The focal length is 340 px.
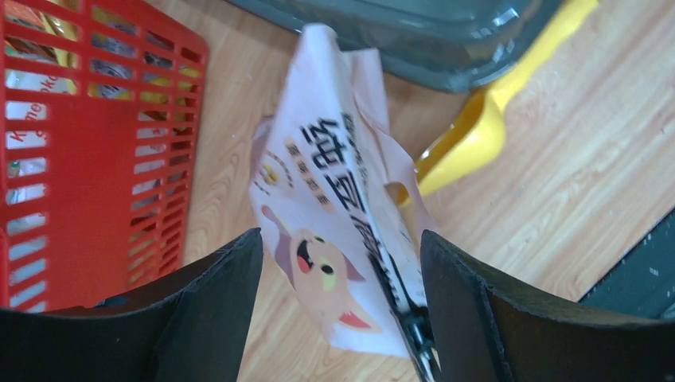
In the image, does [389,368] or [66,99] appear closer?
[66,99]

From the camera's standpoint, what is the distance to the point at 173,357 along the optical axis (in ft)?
0.233

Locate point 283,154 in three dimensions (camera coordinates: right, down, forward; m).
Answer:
(-0.038, -0.025, 0.220)

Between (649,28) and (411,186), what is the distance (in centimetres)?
24.2

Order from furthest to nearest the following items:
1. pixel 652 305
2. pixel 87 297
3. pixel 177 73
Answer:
1. pixel 652 305
2. pixel 177 73
3. pixel 87 297

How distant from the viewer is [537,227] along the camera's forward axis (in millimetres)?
341

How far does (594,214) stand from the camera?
329mm

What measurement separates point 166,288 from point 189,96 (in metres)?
0.296

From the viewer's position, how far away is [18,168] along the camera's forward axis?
0.181 metres

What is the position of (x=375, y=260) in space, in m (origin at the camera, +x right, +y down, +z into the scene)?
(0.020, 0.041, 0.215)

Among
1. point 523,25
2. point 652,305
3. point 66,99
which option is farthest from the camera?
point 652,305

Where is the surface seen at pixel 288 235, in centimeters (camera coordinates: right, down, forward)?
(-4.4, 3.3, 27.6)

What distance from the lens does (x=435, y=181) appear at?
0.290 m

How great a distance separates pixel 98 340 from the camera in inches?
1.97

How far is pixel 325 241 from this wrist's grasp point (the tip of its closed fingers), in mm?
105

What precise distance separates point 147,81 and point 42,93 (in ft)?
0.308

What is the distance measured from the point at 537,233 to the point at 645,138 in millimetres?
124

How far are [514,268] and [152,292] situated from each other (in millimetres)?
357

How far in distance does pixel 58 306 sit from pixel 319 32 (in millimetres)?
251

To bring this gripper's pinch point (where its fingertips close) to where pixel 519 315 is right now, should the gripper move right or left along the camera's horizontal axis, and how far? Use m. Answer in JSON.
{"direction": "right", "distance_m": 0.037}

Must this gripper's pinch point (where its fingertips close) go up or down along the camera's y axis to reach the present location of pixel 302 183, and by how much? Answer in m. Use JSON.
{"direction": "up", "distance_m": 0.024}

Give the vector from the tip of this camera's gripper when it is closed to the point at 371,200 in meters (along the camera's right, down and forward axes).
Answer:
(0.018, -0.014, 0.060)

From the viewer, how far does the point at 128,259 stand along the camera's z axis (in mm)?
302

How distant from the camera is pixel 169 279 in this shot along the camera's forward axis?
0.088 metres

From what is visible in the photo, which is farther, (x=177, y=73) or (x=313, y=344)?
(x=313, y=344)

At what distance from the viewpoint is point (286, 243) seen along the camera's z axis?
28.6 centimetres

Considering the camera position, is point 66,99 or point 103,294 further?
point 103,294
